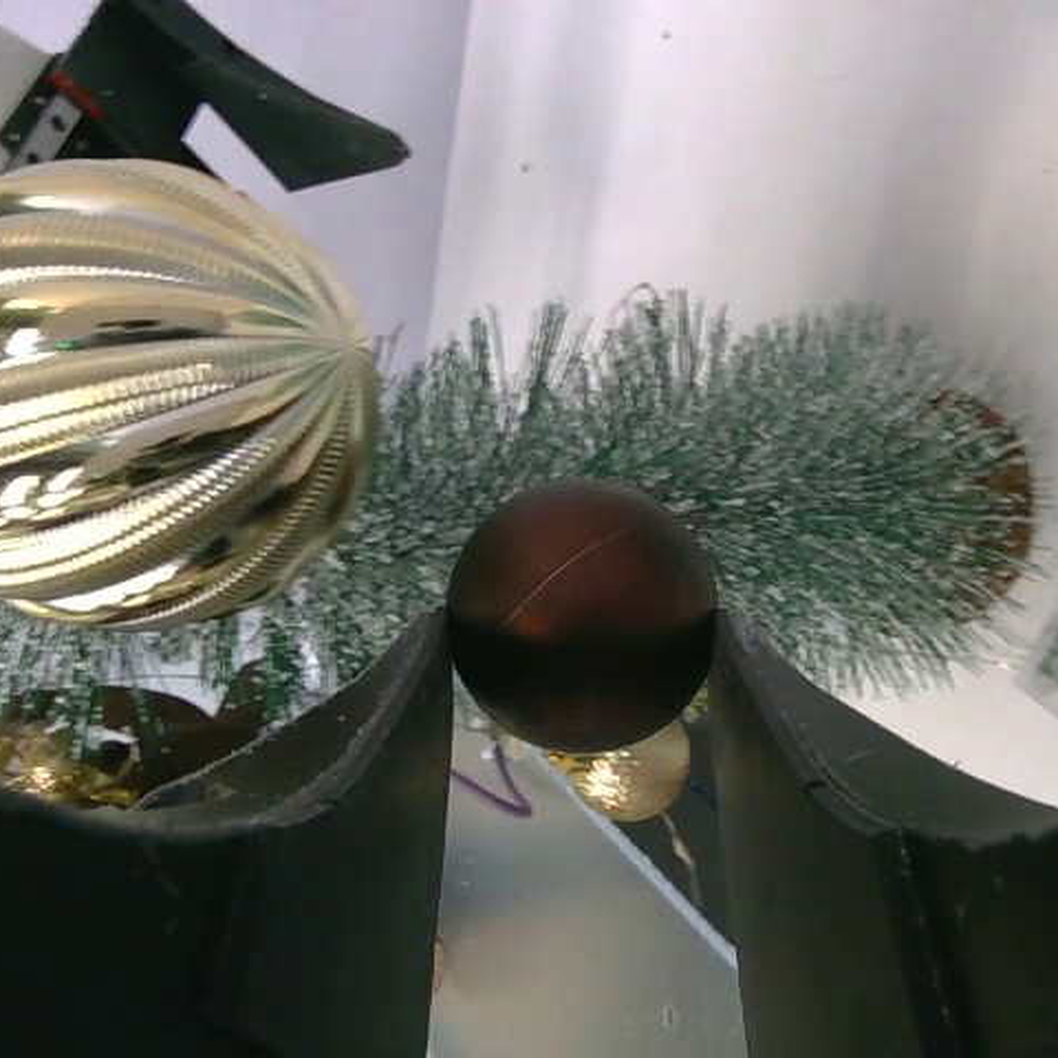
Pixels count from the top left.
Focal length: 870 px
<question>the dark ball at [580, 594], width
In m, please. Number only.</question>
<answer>0.043</answer>
